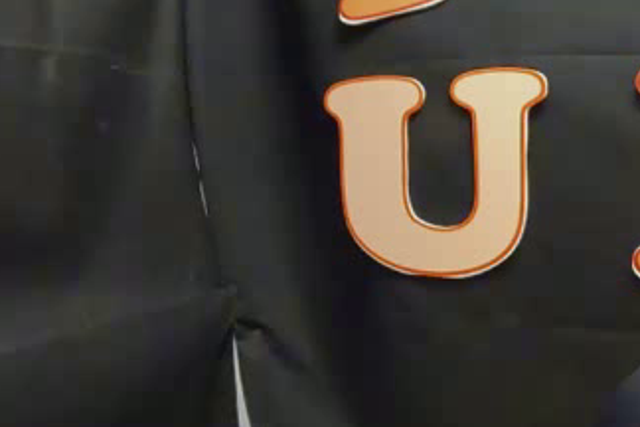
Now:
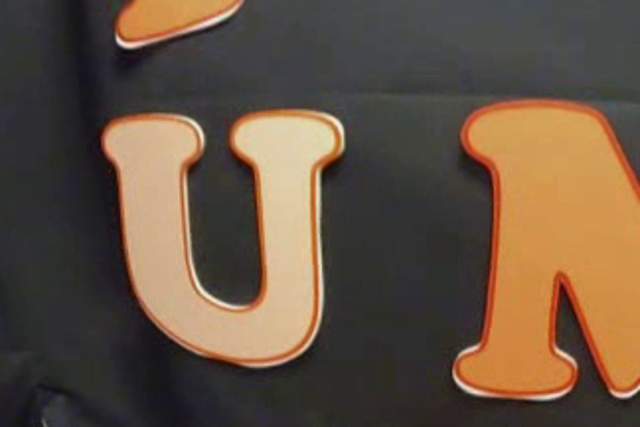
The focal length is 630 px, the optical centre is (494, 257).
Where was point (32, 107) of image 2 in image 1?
[243, 80]
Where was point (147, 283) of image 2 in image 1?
[360, 217]
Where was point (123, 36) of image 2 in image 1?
[346, 15]
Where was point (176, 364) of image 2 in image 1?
[377, 287]
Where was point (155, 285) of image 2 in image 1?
[368, 217]
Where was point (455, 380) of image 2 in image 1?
[634, 270]
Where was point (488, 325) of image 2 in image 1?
out of view
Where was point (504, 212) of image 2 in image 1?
out of view
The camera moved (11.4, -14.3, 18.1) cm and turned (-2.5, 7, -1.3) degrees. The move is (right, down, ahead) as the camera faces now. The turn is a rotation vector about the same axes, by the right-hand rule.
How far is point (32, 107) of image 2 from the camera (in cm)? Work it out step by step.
Same point in image 1: (243, 80)
Lens distortion: too large to triangulate
Depth by eye ≈ 61.7 cm
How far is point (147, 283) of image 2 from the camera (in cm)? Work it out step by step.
Same point in image 1: (360, 217)
Lens distortion: too large to triangulate
Depth by eye ≈ 63.3 cm
